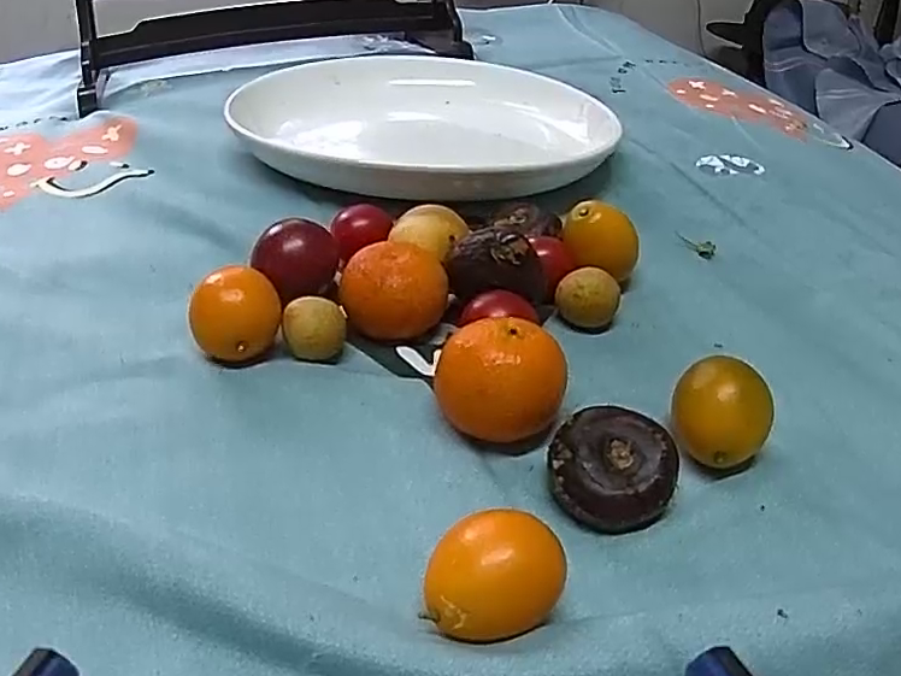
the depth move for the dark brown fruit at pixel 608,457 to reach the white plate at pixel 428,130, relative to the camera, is farther
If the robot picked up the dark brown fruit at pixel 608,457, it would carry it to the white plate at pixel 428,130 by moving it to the left in the frame.
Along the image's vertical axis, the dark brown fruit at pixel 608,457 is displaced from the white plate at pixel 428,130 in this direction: down.
